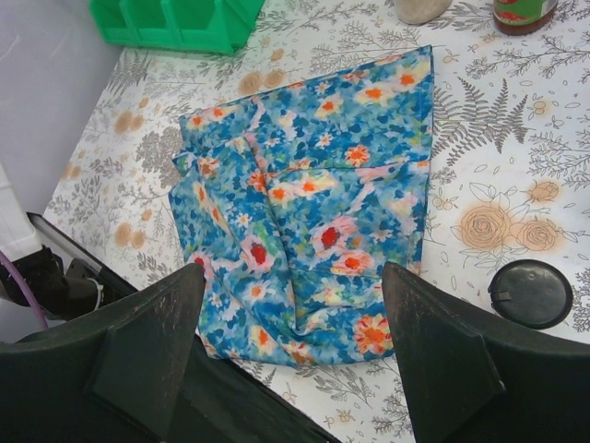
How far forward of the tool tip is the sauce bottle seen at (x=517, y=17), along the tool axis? ~28.3 centimeters.
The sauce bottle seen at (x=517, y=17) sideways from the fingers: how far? Right 20.8 centimeters.
